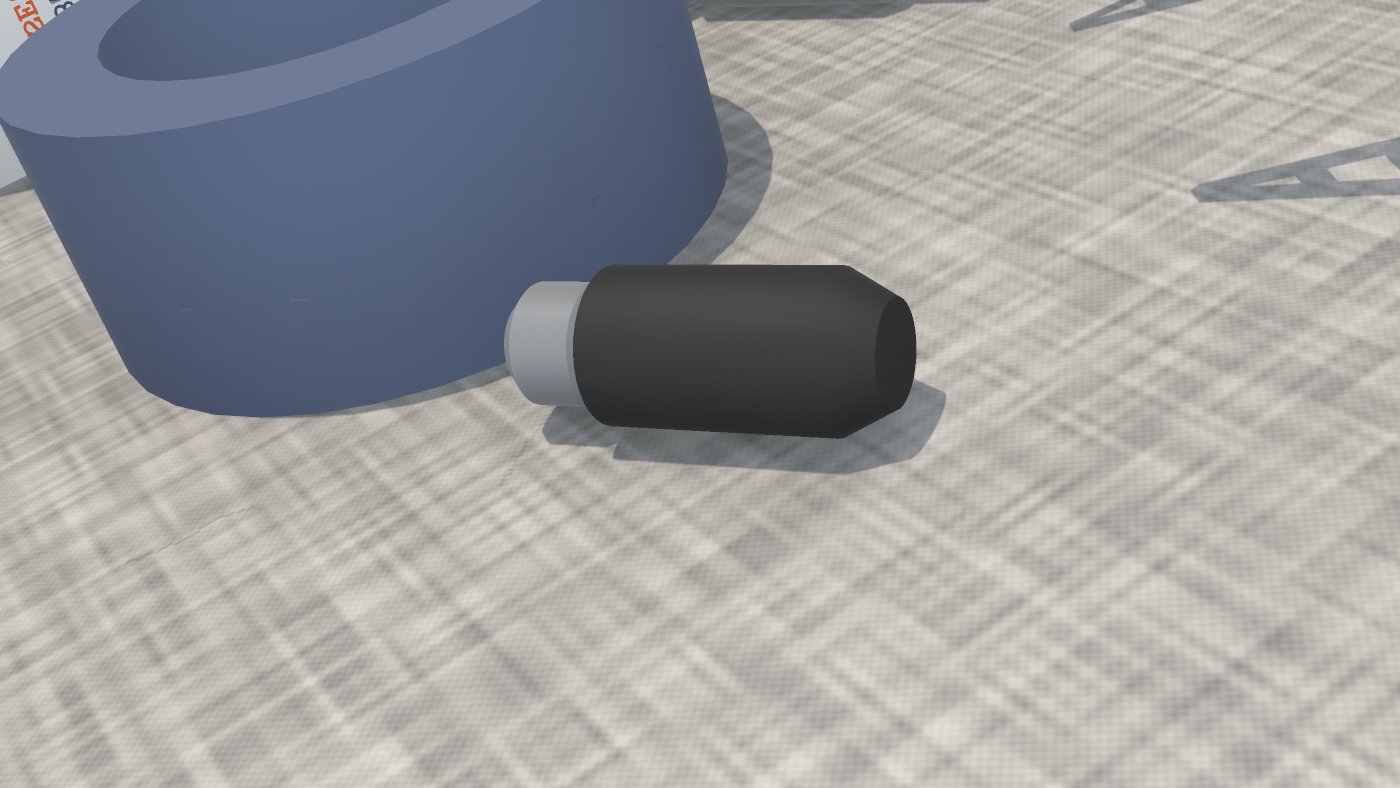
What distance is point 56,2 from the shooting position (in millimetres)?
364

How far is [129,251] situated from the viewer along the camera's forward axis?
0.802ft

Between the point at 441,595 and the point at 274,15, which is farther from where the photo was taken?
the point at 274,15

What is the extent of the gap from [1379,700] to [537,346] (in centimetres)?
11.2

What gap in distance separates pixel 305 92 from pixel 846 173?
9.1 centimetres

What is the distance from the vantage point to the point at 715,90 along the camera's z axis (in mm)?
316

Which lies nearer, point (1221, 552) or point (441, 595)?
point (1221, 552)

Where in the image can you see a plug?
(717, 348)

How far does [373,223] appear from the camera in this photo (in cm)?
23.4

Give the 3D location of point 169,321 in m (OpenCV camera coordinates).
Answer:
(-0.079, -0.011, 0.250)

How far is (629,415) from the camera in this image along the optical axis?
0.22 metres

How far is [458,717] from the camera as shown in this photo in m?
0.19

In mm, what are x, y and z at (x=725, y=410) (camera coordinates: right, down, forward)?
(3, 2, 208)

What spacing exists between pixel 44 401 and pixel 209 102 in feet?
0.24

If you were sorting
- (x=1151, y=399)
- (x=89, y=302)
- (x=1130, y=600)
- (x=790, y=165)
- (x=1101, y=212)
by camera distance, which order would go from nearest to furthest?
1. (x=1130, y=600)
2. (x=1151, y=399)
3. (x=1101, y=212)
4. (x=790, y=165)
5. (x=89, y=302)

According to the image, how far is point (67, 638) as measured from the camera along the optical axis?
219 mm

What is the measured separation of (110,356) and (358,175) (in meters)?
0.08

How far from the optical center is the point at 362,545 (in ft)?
0.72
